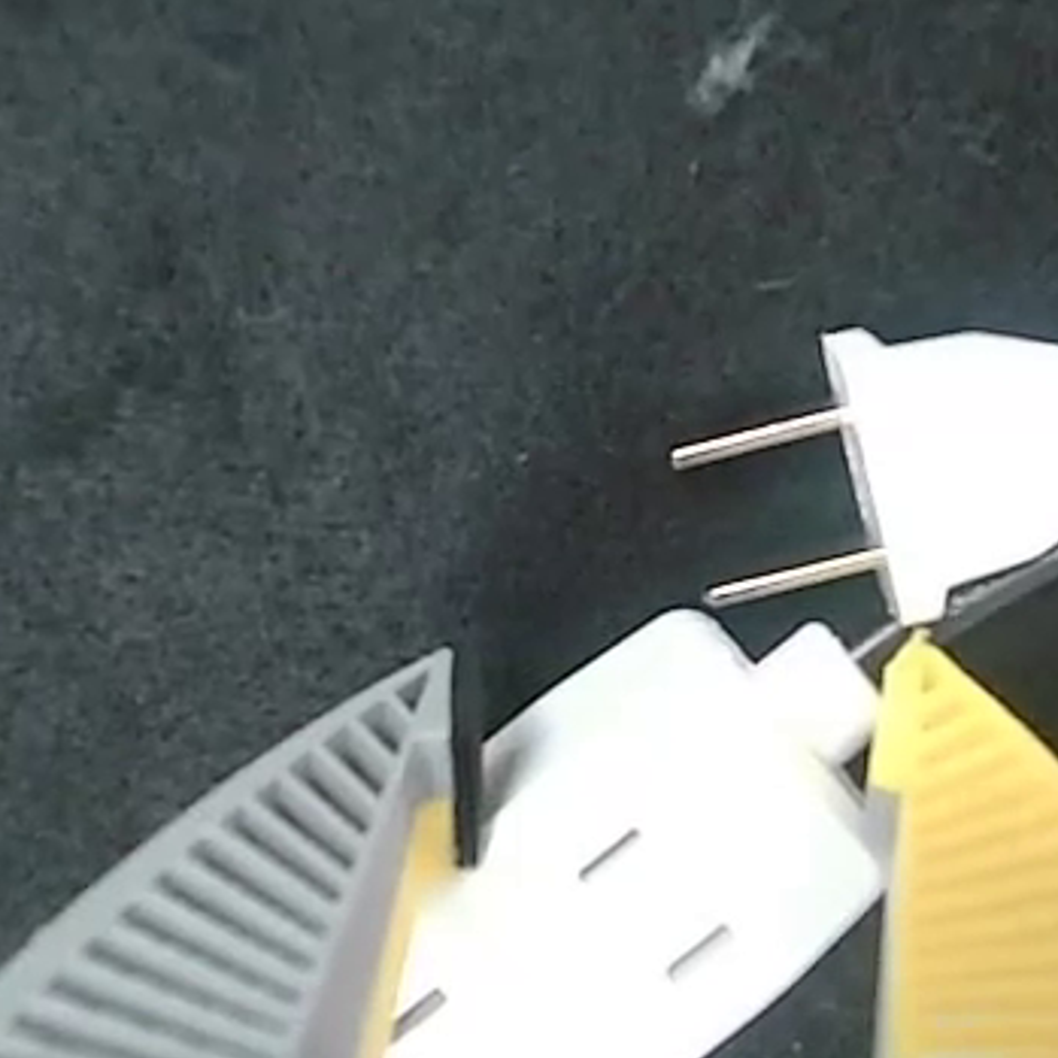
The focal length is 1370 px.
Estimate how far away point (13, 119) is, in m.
0.120
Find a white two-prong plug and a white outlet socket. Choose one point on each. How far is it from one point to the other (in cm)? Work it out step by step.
White two-prong plug: at (983, 444), depth ≈ 11.1 cm
White outlet socket: at (635, 898), depth ≈ 11.7 cm
Offset across the image ≈ 4.7 cm
Depth offset = 11.7 - 11.1 = 0.6 cm
Distance = √(offset across the image² + depth offset²) = √(4.7² + 0.6²) = 4.7 cm
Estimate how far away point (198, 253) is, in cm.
12.2
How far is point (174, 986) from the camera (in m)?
0.086
